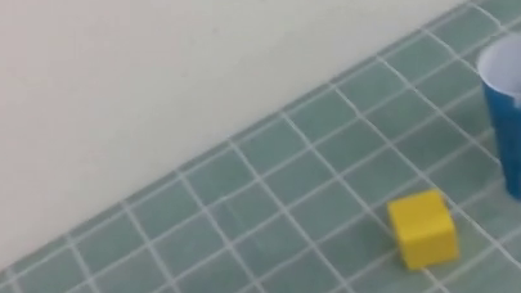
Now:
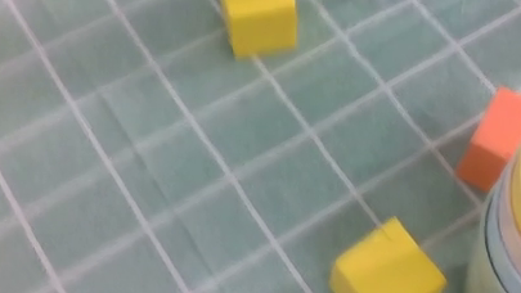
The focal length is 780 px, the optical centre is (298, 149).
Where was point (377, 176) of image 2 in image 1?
out of view
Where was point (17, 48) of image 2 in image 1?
[237, 278]
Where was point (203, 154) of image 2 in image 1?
out of view
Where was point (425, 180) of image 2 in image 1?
out of view
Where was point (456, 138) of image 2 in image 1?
out of view
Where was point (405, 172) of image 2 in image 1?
out of view
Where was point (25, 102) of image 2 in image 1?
out of view
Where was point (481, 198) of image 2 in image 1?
out of view
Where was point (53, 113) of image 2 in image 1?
out of view
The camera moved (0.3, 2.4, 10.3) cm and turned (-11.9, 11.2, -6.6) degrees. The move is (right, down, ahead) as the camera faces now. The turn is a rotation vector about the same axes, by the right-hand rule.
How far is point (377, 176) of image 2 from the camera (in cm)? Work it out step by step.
Match in image 1: out of view, so can't triangulate
Depth ≈ 42.0 cm
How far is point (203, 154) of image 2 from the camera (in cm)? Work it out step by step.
Match in image 1: out of view, so can't triangulate
Depth ≈ 42.7 cm
